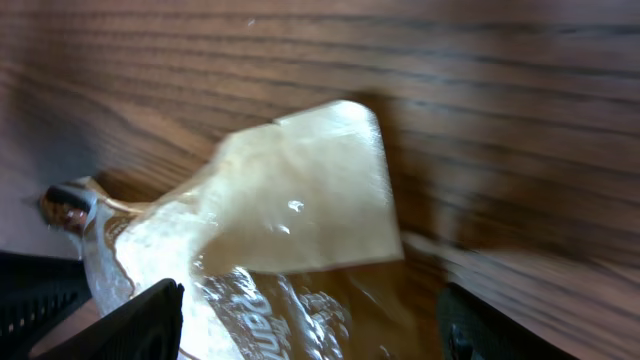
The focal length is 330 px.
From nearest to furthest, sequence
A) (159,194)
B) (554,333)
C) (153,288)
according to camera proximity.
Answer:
(153,288) < (554,333) < (159,194)

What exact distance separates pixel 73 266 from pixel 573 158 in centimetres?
24.9

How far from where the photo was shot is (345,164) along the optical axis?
0.113 metres

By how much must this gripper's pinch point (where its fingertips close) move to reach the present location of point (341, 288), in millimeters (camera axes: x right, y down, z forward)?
(10, 8, 32)

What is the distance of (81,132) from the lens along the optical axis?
0.586ft

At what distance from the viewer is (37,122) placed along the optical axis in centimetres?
19.6

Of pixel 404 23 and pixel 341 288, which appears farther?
pixel 341 288

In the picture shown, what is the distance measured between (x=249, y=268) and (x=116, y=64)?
0.111 m

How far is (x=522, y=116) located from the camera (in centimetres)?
8.6

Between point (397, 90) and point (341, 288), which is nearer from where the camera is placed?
point (397, 90)

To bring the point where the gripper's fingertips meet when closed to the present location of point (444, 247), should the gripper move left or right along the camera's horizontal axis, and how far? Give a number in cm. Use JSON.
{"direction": "right", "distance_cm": 4.3}

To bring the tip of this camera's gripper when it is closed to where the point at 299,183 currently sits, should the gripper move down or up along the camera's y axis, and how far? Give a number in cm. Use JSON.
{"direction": "up", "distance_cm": 3.3}

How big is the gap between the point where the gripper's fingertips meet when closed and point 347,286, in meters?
0.034

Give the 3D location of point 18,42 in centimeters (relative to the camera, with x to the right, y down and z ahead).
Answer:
(-16.2, -7.4, 17.5)

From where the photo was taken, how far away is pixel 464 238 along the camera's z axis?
10.5cm

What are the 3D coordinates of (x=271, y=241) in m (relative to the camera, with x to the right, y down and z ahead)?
(-0.018, 0.025, 0.127)

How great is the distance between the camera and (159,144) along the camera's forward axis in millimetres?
154

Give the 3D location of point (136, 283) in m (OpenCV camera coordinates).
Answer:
(-0.089, 0.052, 0.158)

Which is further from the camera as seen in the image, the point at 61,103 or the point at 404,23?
the point at 61,103

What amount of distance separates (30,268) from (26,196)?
0.306ft

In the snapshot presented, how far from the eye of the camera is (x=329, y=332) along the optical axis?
13.2cm

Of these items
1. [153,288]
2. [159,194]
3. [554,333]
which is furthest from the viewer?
[159,194]

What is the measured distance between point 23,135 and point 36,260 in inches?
3.33

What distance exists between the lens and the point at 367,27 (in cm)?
9.6

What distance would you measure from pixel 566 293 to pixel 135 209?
180 millimetres

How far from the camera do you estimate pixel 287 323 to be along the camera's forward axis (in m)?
0.134
